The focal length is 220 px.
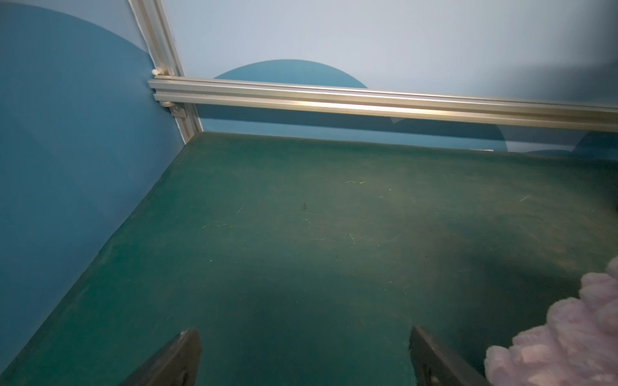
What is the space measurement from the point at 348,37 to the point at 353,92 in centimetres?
7.7

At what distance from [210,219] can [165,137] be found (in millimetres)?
226

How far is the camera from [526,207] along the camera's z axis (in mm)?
305

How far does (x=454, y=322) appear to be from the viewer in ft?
0.685

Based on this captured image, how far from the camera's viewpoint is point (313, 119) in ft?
1.364

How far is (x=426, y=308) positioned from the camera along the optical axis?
0.710ft

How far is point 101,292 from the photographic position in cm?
22.2

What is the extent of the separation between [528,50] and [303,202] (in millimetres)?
400

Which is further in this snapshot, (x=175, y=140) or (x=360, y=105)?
(x=175, y=140)

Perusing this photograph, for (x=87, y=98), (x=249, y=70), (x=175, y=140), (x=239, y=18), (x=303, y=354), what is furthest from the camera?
(x=175, y=140)

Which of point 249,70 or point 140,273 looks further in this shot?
point 249,70

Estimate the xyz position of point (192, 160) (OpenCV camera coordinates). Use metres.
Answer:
(-0.189, -0.072, 0.361)

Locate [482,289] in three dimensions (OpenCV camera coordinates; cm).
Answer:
(19.0, 8.3, 22.9)

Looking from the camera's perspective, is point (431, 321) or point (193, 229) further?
point (193, 229)

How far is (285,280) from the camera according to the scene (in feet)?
0.766

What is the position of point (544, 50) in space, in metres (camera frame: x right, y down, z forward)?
(0.356, -0.218, 0.321)

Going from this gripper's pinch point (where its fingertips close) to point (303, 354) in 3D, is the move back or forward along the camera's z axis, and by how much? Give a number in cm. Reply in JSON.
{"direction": "forward", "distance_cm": 9.6}

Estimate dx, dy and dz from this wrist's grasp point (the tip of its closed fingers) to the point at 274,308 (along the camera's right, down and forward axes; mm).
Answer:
(-31, 45, 120)

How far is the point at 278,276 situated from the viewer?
23.6cm

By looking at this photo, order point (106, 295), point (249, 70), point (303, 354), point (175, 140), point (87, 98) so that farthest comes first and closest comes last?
1. point (175, 140)
2. point (249, 70)
3. point (87, 98)
4. point (106, 295)
5. point (303, 354)

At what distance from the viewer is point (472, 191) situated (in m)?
0.325

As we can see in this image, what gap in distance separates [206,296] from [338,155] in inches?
11.01

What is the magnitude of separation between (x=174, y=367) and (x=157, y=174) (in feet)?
1.307

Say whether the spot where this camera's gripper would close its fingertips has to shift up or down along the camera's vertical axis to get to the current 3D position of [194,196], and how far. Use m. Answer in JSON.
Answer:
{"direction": "up", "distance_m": 0.064}

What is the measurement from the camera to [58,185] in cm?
25.0

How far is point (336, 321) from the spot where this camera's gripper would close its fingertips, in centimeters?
12.9

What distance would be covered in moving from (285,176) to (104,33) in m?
0.302
